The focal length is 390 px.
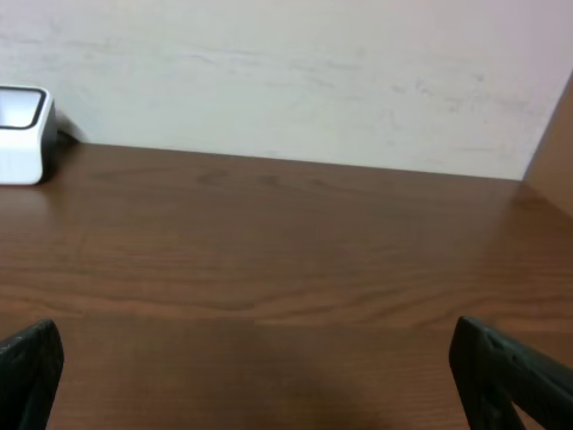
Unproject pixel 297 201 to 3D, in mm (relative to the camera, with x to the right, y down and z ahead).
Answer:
(13, -17, 487)

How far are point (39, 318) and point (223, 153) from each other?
0.362 meters

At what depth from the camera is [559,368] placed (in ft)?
0.238

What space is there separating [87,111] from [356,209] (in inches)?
15.51

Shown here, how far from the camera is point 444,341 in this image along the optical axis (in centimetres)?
32.4

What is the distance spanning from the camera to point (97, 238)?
36.3cm

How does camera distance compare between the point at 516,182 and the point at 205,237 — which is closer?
the point at 205,237

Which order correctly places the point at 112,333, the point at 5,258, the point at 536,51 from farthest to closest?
the point at 536,51 > the point at 5,258 > the point at 112,333

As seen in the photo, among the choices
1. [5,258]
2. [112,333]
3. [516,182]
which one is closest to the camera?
[112,333]

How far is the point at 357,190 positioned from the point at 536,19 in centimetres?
32.6

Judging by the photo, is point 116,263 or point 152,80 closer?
point 116,263

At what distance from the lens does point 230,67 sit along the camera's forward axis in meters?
0.518

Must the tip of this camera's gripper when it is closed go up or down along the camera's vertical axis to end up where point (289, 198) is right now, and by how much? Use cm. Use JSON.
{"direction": "up", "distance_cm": 5.5}

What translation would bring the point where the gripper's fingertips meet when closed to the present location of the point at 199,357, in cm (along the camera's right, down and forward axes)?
(-5.2, 6.6, 17.4)

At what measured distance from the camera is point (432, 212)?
520 mm

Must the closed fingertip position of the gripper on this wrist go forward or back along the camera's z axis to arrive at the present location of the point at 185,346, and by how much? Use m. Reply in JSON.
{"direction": "forward", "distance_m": 0.180}

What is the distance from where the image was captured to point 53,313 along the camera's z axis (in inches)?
10.94

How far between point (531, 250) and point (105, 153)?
0.555m

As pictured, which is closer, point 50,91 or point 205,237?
point 205,237

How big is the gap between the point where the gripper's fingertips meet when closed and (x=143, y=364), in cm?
19.6

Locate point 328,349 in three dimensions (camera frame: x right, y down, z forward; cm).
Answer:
(3.1, 10.1, 29.6)

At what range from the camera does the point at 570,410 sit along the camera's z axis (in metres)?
0.066

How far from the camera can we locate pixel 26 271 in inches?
12.16

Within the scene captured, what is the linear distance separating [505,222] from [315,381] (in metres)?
0.380

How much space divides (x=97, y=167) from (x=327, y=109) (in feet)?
1.075

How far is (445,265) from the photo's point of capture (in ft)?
1.372

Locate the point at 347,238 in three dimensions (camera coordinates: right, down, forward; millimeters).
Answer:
(66, 26, 434)
